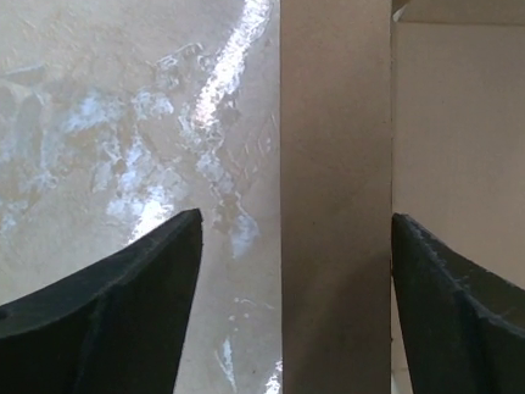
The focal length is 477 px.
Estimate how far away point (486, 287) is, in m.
0.09
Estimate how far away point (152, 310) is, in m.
0.11
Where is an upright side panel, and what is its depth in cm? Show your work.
Pixel: (335, 150)
Opposite edges: (281, 159), (390, 159)
Size in the image = 390 - 281 = 109 px
Physical size ≈ 2.8 cm
Distance = focal length * physical size / size in the image = 477 * 2.8 / 109 = 12.3 cm
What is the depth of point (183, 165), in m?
0.25
